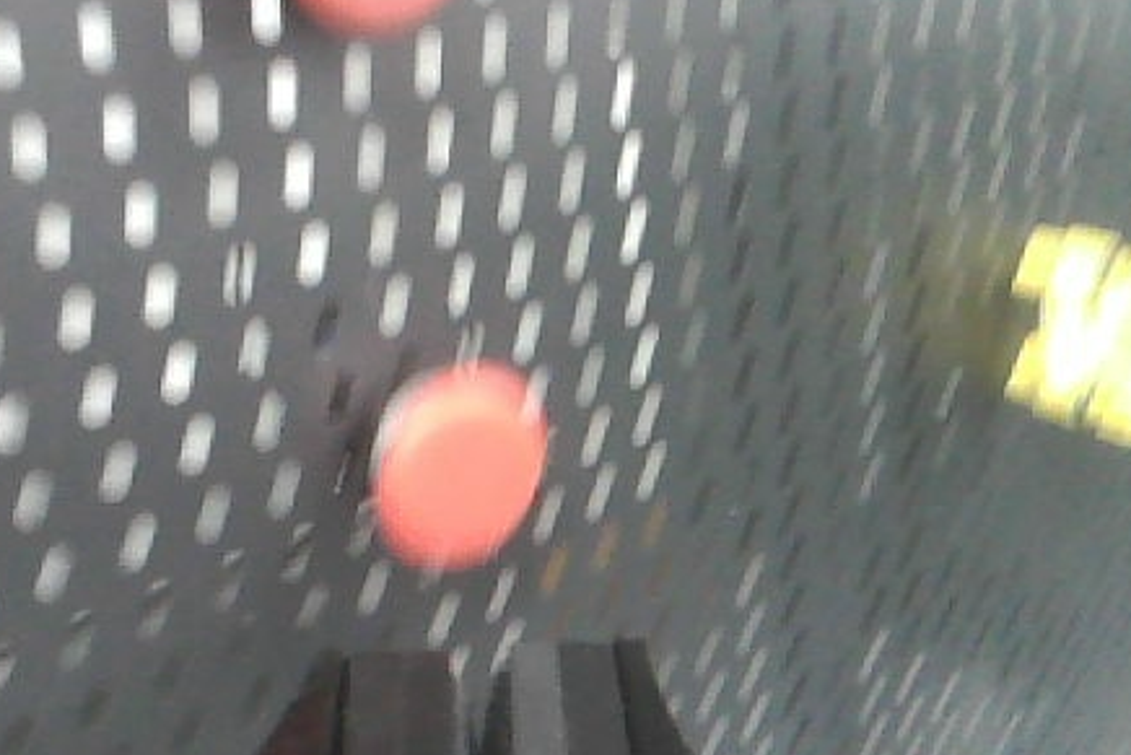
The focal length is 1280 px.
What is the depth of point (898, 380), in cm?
35.7
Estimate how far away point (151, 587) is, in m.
0.26
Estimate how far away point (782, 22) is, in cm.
29.7
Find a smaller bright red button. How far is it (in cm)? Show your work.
Location: (460, 460)
Endpoints: (369, 464), (546, 464)
Span in pixels = 546 - 369 = 177 px
Physical span ≈ 3.8 cm
Depth = focal length · physical span / span in pixels = 1280 · 3.8 / 177 = 27.5 cm
